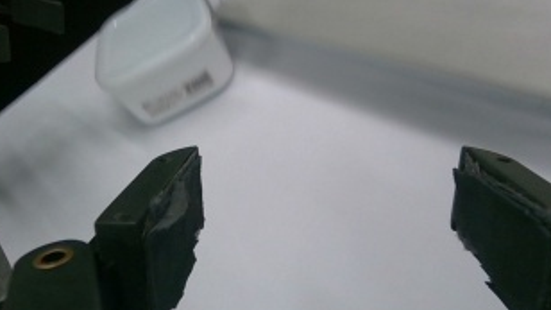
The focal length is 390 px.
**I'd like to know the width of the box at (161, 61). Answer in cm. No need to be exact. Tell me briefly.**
The true width of the box at (161, 61) is 11 cm.

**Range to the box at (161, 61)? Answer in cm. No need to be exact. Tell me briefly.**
The camera sees the box at (161, 61) at a depth of 32 cm.

